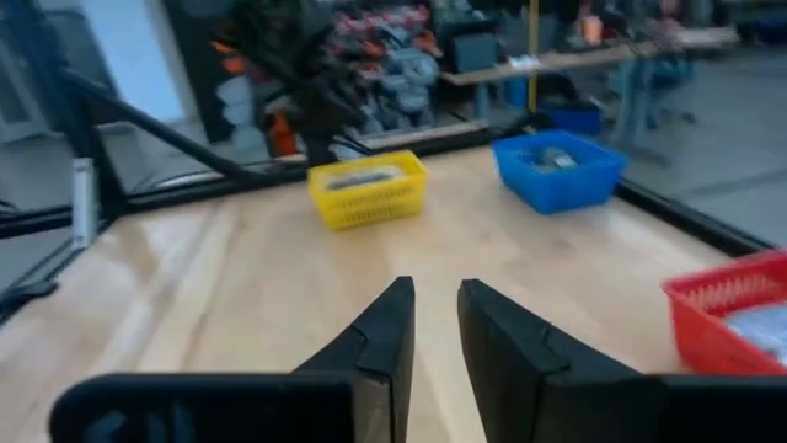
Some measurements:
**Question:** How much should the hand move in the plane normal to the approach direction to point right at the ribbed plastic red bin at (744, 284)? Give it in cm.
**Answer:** 22.2 cm to the right, 7.5 cm down

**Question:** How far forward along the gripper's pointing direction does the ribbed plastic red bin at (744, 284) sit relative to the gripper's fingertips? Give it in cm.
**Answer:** Approximately 14.1 cm

